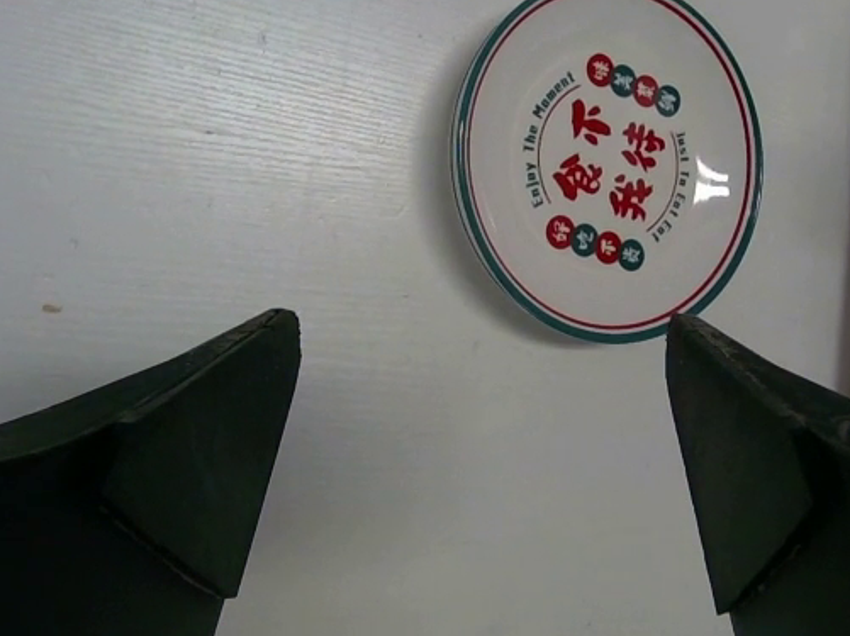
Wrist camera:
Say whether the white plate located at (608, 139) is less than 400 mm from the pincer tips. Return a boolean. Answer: True
